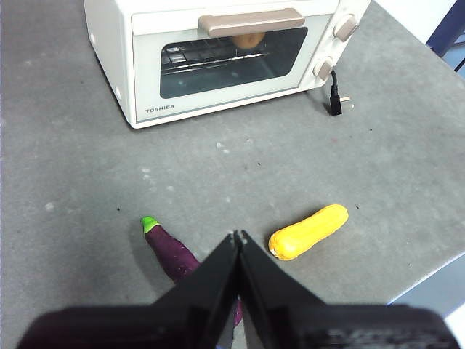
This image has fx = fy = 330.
- Suppose a straight sweep across the picture passes the potato at (249, 40) and then the eggplant at (171, 251). Does it end on the left or right side? Format: JSON
- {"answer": "left"}
- If someone crossed the corn cob at (309, 231) over to the gripper's opposite side, would it move left or right as seen by the camera? Format: JSON
- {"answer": "left"}
- If the arm must approach the eggplant at (171, 251) from the side without crossing over the corn cob at (309, 231) in the image, should it come from the left or right? Format: JSON
- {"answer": "left"}
